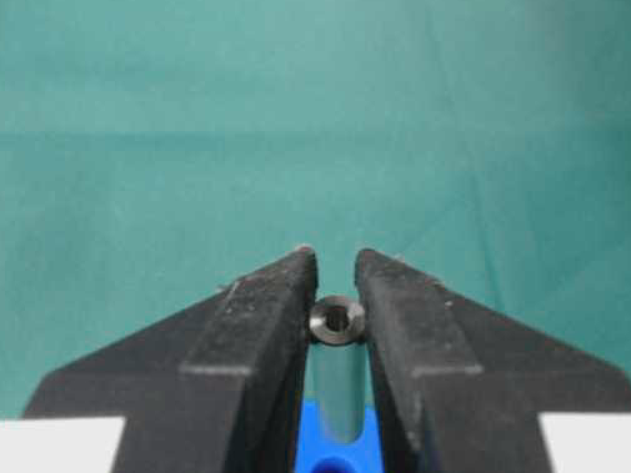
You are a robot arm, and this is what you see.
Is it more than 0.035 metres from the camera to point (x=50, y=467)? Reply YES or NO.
YES

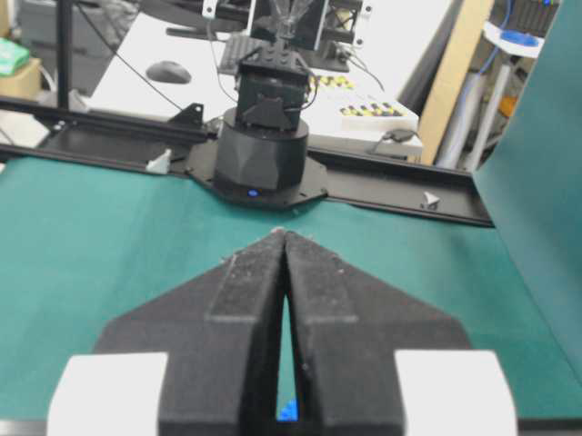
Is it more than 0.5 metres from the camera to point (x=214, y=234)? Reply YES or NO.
YES

